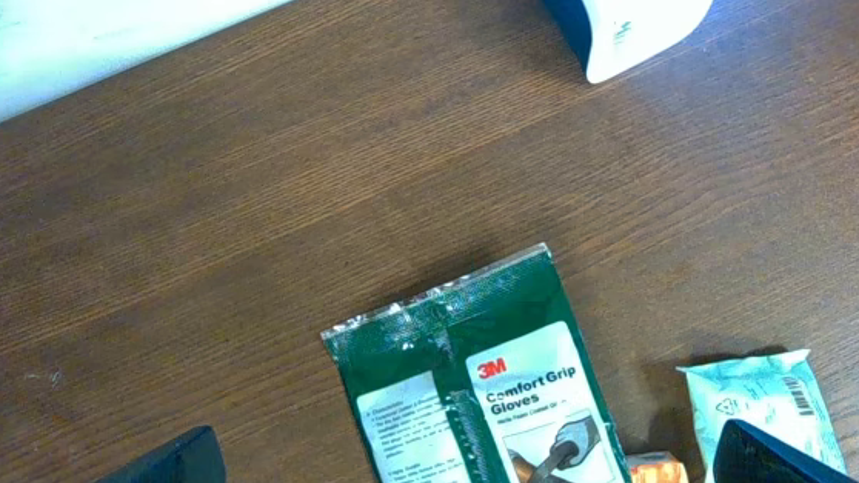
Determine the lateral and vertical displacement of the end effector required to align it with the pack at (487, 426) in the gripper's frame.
It's 1 cm to the right and 12 cm down.

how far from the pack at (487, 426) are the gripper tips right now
Distance is 18 cm.

